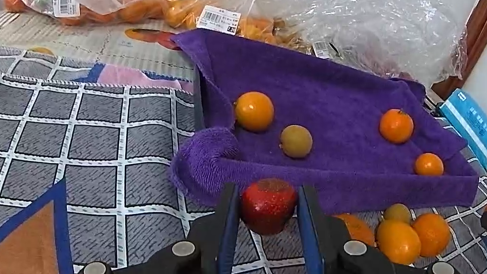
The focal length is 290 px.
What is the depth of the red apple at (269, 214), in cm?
11.4
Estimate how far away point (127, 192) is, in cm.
15.9
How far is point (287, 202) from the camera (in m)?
0.107
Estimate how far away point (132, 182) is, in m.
0.166
